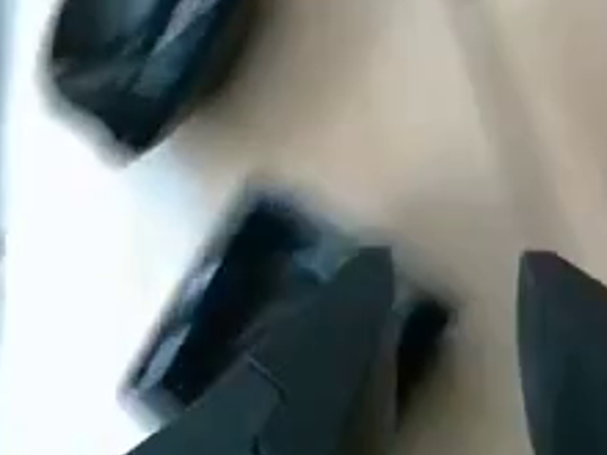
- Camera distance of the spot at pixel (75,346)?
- 293 mm.
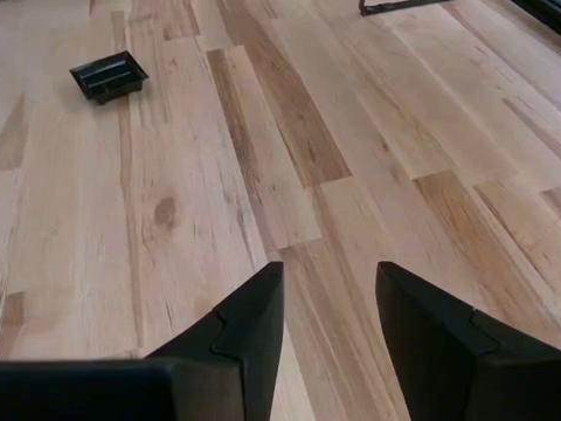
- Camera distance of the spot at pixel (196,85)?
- 398 mm.
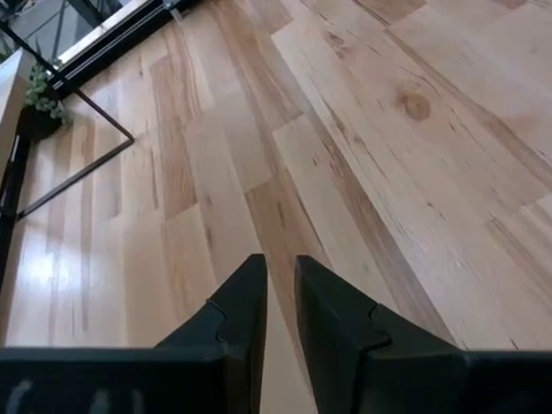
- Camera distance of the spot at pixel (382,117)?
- 306 mm.
